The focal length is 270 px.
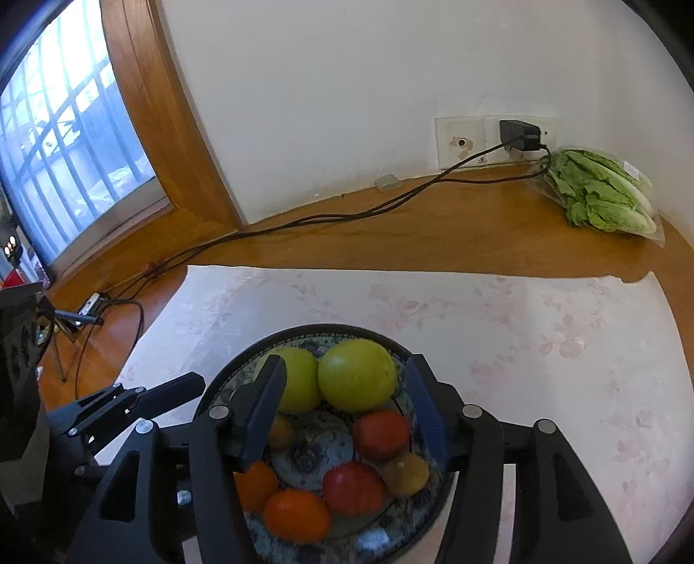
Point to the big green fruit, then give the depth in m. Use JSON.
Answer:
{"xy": [357, 375], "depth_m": 0.134}

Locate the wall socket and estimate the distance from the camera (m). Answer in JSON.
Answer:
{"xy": [462, 141], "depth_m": 0.346}

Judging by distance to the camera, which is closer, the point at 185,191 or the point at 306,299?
the point at 306,299

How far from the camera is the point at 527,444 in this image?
0.199 ft

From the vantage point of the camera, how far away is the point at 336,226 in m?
0.339

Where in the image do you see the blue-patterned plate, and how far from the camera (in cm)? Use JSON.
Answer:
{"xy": [243, 369], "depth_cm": 18.7}

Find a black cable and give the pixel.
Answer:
[350,216]

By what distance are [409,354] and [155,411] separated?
0.549ft

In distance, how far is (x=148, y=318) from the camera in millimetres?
301

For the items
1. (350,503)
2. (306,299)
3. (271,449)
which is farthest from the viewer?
(306,299)

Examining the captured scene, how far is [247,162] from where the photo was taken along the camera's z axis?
13.35 inches

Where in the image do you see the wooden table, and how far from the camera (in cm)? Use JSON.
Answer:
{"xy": [391, 247], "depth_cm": 28.3}

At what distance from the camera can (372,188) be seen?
0.394 meters

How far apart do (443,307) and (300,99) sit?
0.322 meters

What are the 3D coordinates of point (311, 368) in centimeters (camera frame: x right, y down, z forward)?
(-2.1, 4.3, 14.8)

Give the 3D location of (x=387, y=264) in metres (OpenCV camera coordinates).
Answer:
(0.039, -0.029, 0.266)

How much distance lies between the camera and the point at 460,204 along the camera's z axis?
1.028 ft

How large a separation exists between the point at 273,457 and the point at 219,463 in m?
0.112

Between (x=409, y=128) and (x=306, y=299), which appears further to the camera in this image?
(x=409, y=128)

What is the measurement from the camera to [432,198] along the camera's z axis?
0.336 meters

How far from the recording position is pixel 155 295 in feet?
1.104

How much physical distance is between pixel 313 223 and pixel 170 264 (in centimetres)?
26.3
